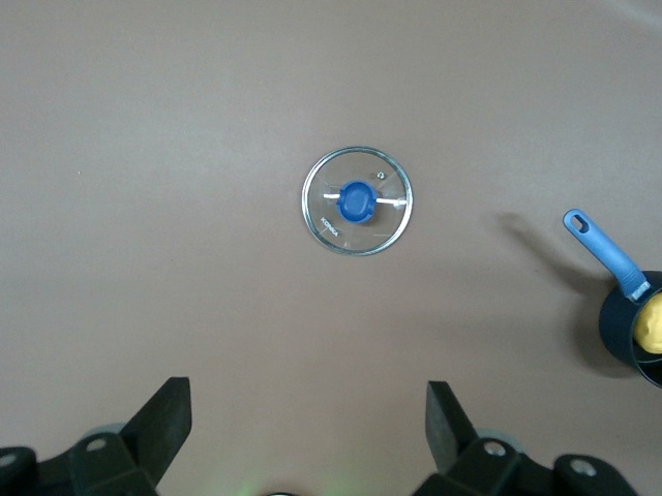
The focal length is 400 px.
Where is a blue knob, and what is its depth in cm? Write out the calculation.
Location: (357, 200)
Endpoints: (351, 222), (361, 181)
Span in the image = sqrt((361 - 351)^2 + (222 - 181)^2) = 42 px
Real span: about 6.1 cm
Depth = focal length * real span / span in the image = 400 * 6.1 / 42 = 58.1 cm
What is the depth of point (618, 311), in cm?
59.5
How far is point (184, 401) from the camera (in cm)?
14.6
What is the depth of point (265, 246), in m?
0.653
